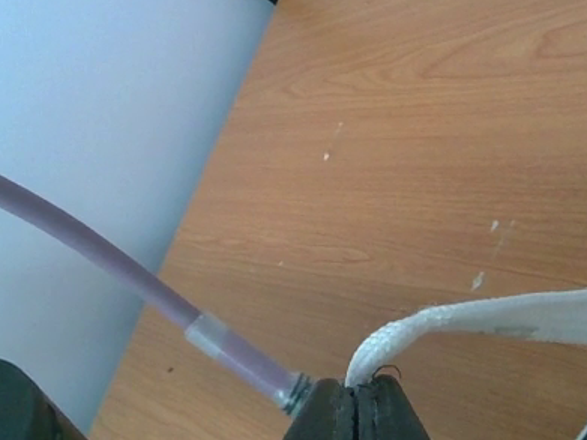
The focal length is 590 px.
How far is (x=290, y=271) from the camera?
516 mm

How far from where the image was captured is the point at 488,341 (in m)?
0.348

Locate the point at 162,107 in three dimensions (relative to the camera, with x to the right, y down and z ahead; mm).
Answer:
(-162, -141, 748)

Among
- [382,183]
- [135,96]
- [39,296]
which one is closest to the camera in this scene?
[382,183]

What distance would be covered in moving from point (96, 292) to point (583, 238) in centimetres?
56.0

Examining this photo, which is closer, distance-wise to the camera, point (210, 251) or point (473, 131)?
point (473, 131)

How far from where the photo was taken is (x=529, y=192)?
367 mm

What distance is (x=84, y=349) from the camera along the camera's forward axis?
2.331ft

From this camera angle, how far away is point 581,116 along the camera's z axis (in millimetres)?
359

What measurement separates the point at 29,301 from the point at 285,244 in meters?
0.319

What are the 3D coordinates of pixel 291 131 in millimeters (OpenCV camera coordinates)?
(-1, -92, 608)

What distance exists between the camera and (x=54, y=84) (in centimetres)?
67.2

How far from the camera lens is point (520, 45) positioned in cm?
42.3

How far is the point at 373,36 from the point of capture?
572 millimetres

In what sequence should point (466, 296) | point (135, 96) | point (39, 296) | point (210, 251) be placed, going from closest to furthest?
point (466, 296) < point (210, 251) < point (39, 296) < point (135, 96)

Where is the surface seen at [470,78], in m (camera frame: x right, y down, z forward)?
(0.139, -0.111, 0.448)

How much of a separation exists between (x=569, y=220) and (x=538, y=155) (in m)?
0.055

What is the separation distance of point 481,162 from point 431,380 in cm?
15.4

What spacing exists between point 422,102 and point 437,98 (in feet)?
0.049

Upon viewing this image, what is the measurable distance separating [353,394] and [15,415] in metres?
0.122

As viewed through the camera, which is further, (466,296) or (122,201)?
(122,201)

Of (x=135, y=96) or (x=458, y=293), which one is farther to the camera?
(x=135, y=96)

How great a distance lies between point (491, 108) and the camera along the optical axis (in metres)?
0.418
